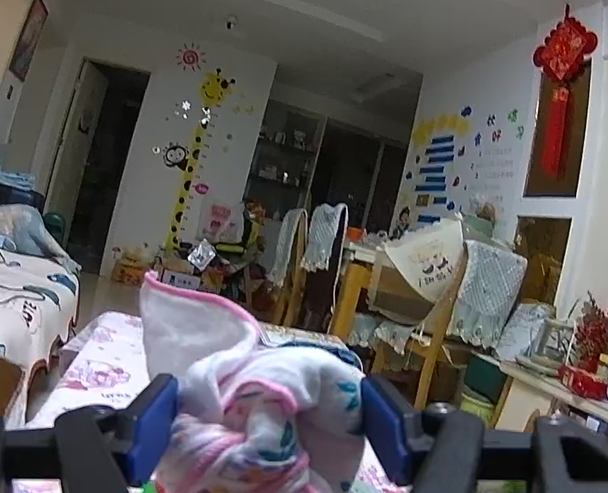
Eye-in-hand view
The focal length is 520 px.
[request] The surface at (258, 255) vs the surface at (94, 362): how much deeper into the scene is the first?
1) 3.09 metres
2) 4.98 metres
[reply] 1
[request] How far does the surface at (484, 103) lie from the point of view of this shot?
1) 4.75 metres
2) 2.43 metres
[reply] 2
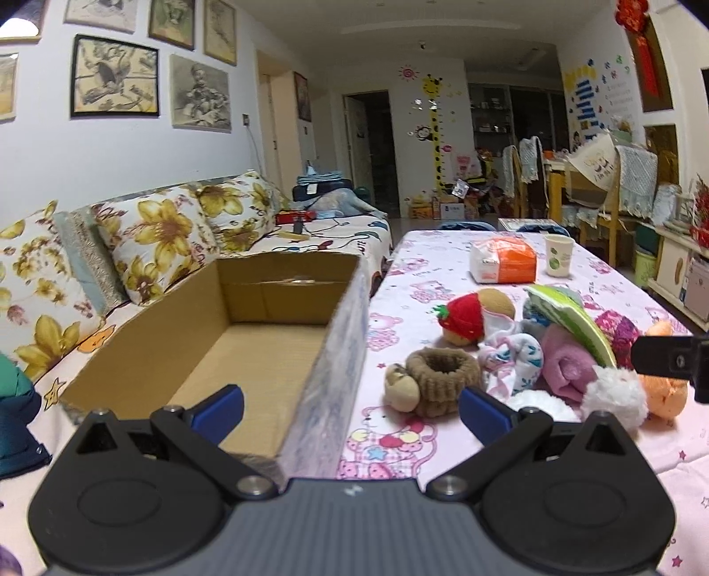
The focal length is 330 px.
[request] How far does the surface at (586, 519) lie from the point of view of this shot?
1) 0.06 metres
2) 0.09 metres
3) 0.04 metres
[reply] 3
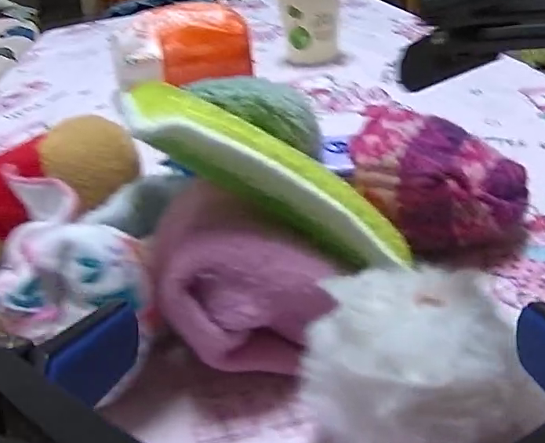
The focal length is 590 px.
[request] How far does the surface at (405, 134) lie from the point of view of this shot?
1) 0.21 metres
2) 0.79 metres
3) 0.41 metres
[reply] 1
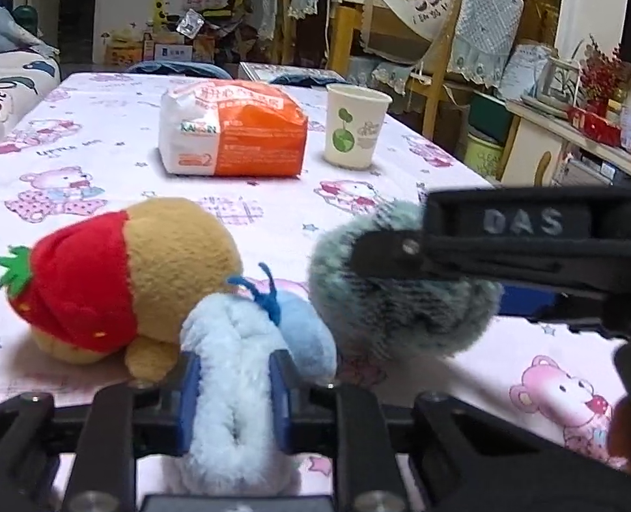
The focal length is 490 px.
[request] How far does the surface at (133, 149) lie from the point of view of this shot?
1) 0.72 metres
2) 0.37 metres
[reply] 2
